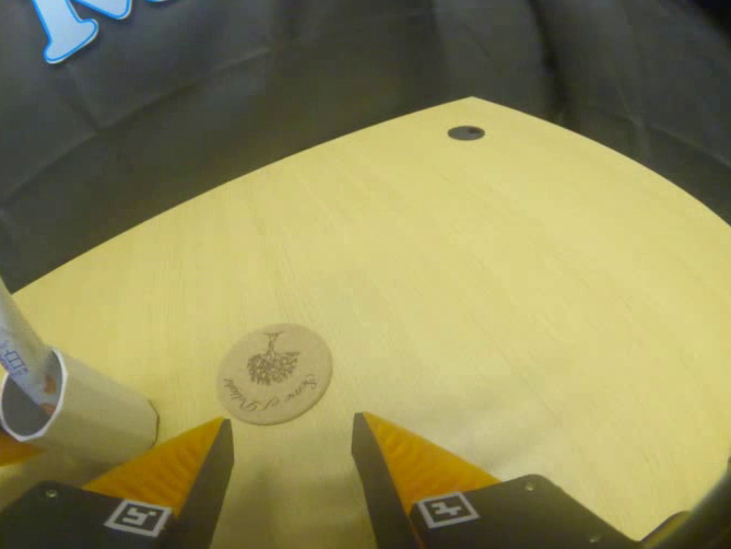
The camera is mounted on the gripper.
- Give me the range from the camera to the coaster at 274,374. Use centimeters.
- Looks like 25.3 cm.
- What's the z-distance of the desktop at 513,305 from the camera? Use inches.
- Around 10.3 in.
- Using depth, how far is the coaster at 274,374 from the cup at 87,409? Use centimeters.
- Looks like 13.9 cm.
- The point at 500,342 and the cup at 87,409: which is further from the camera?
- The point at 500,342, by depth.
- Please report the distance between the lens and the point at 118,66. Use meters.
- Estimated at 0.374 m.
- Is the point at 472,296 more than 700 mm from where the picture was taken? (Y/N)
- N
